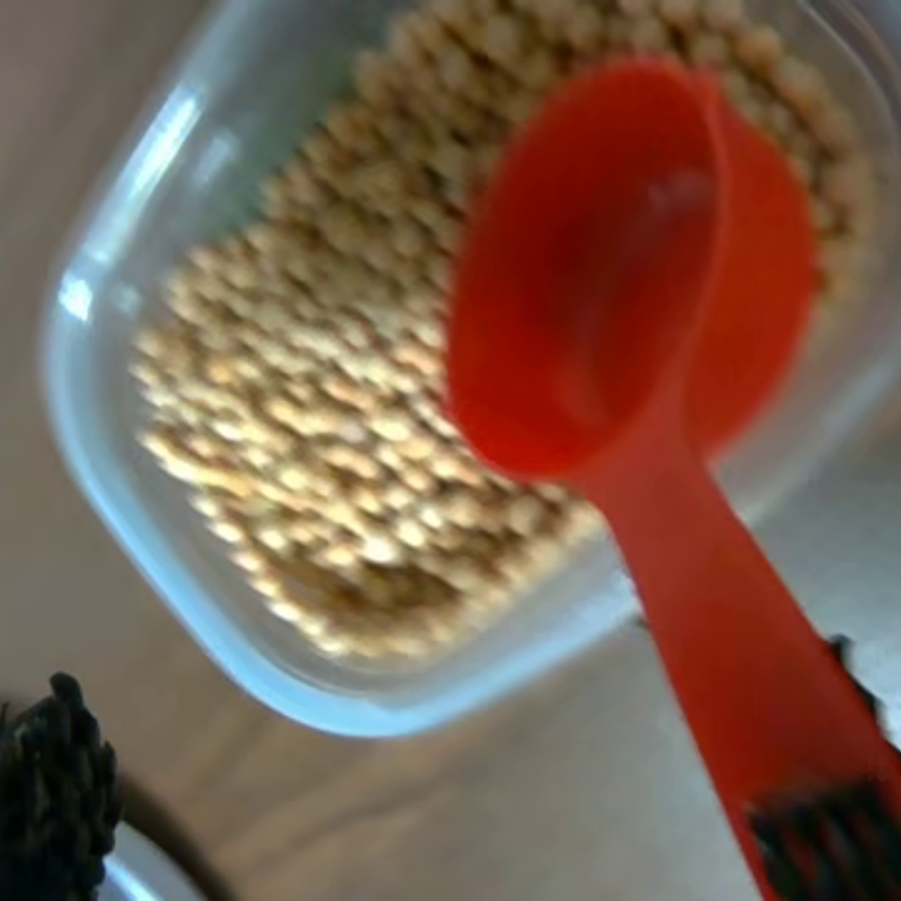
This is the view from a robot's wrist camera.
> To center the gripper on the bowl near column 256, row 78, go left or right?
left
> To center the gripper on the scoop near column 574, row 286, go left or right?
right
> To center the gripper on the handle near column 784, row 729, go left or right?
right
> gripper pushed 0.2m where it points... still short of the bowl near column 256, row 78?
No
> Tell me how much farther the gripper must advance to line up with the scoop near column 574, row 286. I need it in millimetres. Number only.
75
